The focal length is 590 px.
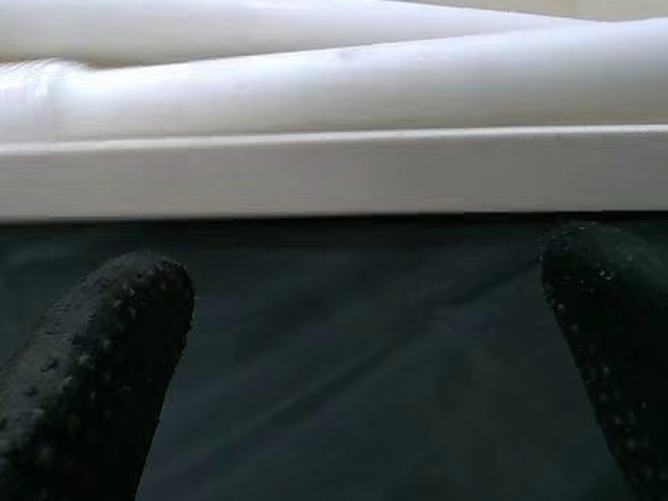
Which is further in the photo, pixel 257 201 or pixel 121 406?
pixel 257 201

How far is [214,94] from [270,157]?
32 millimetres

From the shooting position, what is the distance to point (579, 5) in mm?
244

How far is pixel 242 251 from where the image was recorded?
193 millimetres

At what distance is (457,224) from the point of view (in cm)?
19.2

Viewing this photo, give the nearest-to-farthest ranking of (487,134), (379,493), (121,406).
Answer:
1. (121,406)
2. (379,493)
3. (487,134)

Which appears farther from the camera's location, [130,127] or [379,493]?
[130,127]

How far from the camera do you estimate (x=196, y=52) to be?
8.32 inches

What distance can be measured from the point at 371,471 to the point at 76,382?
0.307 ft

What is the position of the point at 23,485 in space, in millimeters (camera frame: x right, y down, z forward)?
(-29, 22, 55)

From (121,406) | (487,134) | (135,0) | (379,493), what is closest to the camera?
(121,406)

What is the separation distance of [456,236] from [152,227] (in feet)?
0.341

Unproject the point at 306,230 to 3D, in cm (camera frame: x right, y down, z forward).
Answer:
(-0.9, -0.7, 19.7)

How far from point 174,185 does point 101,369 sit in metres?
0.125

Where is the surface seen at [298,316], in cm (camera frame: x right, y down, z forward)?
(-1.1, 1.9, 17.4)

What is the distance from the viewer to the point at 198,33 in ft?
0.687

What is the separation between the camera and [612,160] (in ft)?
0.542

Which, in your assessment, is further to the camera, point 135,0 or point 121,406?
point 135,0

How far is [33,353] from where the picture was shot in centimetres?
6.4

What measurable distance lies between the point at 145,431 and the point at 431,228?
130 mm

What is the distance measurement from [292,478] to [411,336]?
0.050 m

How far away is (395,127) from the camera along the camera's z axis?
0.589 feet

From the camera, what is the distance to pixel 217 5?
0.210 m
